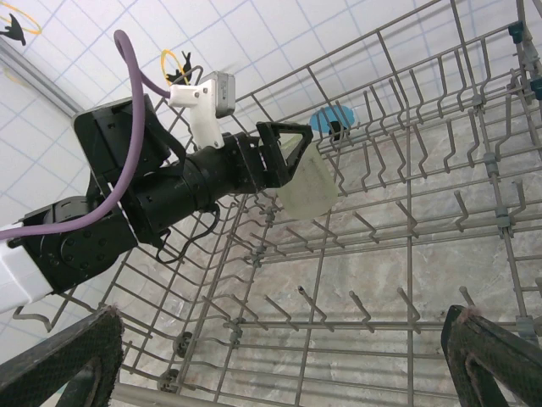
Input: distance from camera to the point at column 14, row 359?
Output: 65 mm
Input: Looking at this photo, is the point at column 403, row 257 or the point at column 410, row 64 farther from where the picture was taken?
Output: The point at column 410, row 64
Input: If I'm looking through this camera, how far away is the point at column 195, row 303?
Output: 545 mm
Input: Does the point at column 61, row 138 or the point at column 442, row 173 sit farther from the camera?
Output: The point at column 61, row 138
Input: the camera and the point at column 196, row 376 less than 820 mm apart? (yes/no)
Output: Yes
